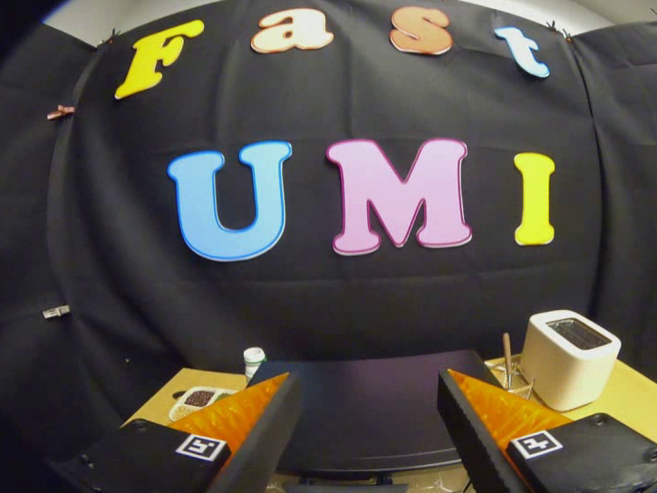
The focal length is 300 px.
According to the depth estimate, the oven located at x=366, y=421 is 262 mm from the camera.
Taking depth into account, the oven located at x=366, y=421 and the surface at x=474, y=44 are 1126 mm apart.
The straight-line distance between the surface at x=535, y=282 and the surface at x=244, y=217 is 840 mm.
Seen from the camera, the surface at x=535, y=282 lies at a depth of 717 mm.
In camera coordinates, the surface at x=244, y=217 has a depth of 716 mm.
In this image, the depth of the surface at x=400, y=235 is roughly 713 mm.
